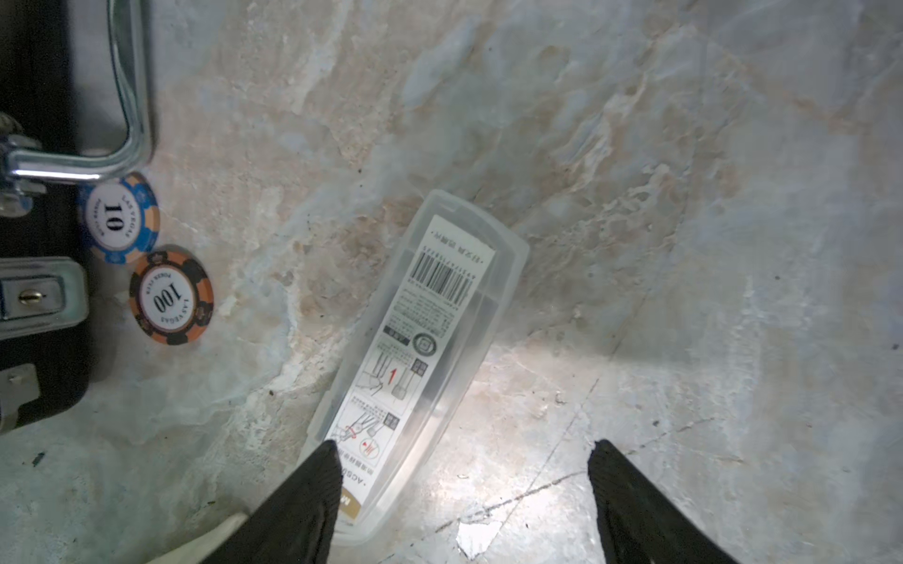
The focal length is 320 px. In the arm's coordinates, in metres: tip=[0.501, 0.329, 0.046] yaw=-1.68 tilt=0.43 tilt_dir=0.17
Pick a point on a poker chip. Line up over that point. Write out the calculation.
Poker chip: at (170, 288)
Spot straight below the gripper: (470, 407)
Gap right in the image ≈ -0.136 m
Gap up in the image ≈ 0.043 m
Image right, in the arm's axes = (cos(yaw), sin(yaw)) = (cos(-1.68), sin(-1.68)) = (-0.109, -0.994)
Image up, in the arm's axes = (-sin(yaw), cos(yaw)) = (0.994, -0.109)
Move = gap right × image right + gap up × image up = -0.136 × (-0.109, -0.994) + 0.043 × (0.994, -0.109) = (0.058, 0.130) m
New position = tip + move = (0.501, 0.329) + (0.058, 0.130) = (0.559, 0.459) m
Length of the move = √(0.058² + 0.130²) = 0.142 m
Lined up before the move (within 0.02 m)? 0.142 ≥ 0.02, so no
